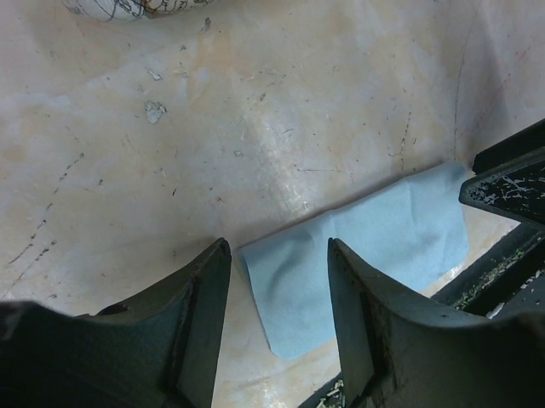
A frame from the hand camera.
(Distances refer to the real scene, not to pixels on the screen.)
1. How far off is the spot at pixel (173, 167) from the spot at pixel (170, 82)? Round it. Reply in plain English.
It's about 4 cm.
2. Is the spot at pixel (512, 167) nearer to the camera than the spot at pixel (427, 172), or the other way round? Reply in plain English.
That would be the spot at pixel (512, 167).
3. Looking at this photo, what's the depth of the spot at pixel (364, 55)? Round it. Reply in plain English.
The spot at pixel (364, 55) sits about 17 cm away.
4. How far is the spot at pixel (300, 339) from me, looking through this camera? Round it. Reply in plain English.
Maybe 17 cm.
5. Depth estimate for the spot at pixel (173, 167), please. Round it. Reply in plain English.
I'd say 14 cm.
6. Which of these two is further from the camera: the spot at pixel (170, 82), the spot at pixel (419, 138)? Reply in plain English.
The spot at pixel (419, 138).
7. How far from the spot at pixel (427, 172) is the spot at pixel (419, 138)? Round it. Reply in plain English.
Estimated: 2 cm.
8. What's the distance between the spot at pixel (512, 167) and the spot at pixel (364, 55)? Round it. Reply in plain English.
9 cm
